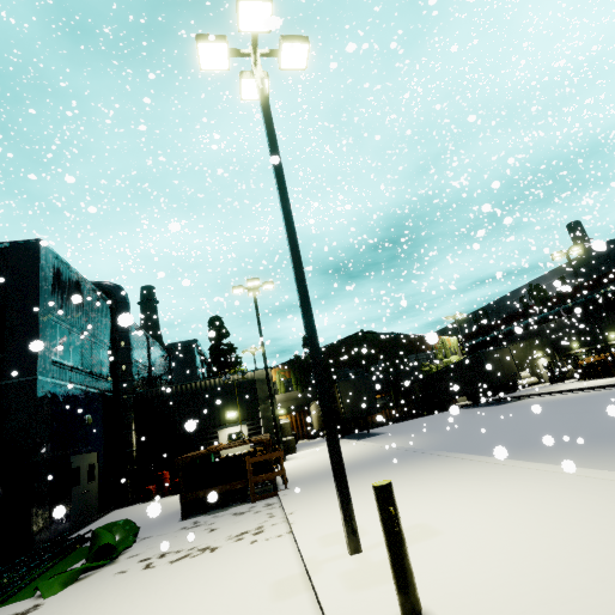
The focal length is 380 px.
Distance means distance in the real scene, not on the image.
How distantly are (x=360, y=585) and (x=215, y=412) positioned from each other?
57.7 feet

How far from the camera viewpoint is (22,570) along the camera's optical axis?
9410 millimetres

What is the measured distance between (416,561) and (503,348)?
2924cm

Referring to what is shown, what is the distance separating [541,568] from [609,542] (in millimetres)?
913

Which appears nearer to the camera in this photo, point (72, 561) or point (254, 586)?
point (254, 586)

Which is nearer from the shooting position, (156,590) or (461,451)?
(156,590)

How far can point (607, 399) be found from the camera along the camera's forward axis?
60.4ft

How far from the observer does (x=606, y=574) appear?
365 centimetres

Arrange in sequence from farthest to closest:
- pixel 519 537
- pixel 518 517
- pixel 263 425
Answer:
pixel 263 425, pixel 518 517, pixel 519 537

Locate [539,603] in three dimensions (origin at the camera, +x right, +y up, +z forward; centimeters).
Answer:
(206, -261, 347)

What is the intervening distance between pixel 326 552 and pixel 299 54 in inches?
384

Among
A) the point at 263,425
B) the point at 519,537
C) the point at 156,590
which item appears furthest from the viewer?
the point at 263,425

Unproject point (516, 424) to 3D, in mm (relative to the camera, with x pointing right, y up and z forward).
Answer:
(9349, -5161, 17019)

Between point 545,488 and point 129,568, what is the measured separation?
8.12 m

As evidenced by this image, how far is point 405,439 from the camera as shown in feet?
68.2

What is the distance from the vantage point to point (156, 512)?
440 cm

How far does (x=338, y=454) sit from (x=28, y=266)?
44.7 feet

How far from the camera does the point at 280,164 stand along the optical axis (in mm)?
7413

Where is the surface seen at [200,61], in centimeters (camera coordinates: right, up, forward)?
(-233, 539, 816)

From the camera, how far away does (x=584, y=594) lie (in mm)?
3438

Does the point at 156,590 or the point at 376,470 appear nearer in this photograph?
the point at 156,590

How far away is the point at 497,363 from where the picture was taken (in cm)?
2989

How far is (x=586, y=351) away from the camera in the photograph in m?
36.9
